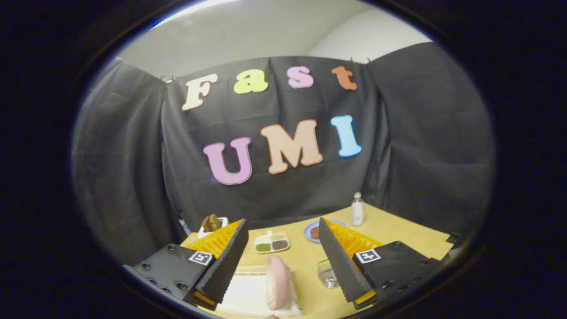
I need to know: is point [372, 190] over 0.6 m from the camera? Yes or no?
Yes
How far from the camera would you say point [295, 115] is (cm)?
Approx. 85.6 cm
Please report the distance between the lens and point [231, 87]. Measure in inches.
Approx. 30.0 in
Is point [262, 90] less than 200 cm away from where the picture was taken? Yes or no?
Yes
